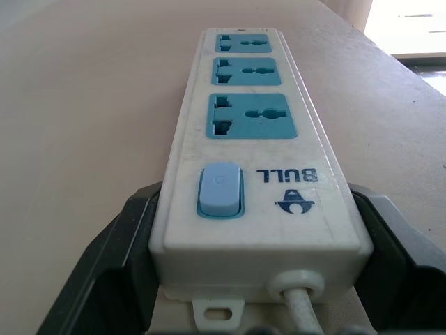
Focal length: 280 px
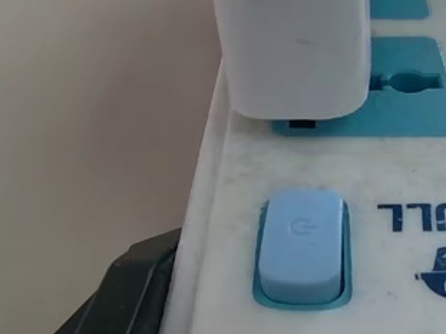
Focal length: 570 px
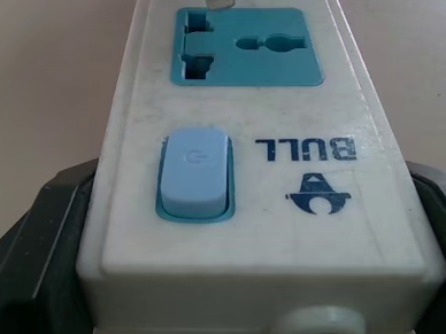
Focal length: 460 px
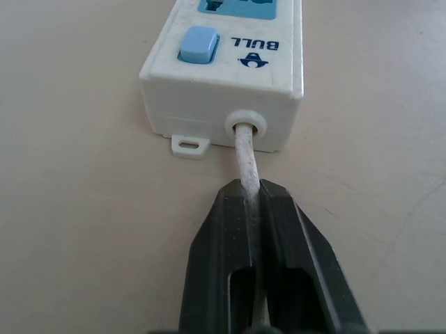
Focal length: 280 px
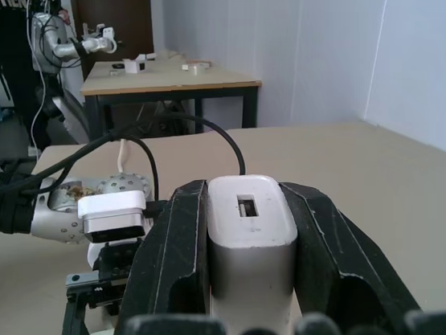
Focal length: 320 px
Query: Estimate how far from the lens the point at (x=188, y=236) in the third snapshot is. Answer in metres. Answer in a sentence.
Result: It's about 0.072 m away.
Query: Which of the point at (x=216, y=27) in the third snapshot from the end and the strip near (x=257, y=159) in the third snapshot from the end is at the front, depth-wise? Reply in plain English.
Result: the strip near (x=257, y=159) in the third snapshot from the end
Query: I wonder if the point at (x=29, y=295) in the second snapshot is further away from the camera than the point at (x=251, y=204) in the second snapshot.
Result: Yep.
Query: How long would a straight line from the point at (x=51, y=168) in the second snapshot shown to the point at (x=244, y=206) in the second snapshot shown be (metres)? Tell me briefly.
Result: Close to 0.080 m.
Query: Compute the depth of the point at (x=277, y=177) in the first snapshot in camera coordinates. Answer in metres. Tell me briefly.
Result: Looks like 0.084 m.
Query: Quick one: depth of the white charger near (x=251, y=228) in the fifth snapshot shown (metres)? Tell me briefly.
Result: 0.078 m or so.
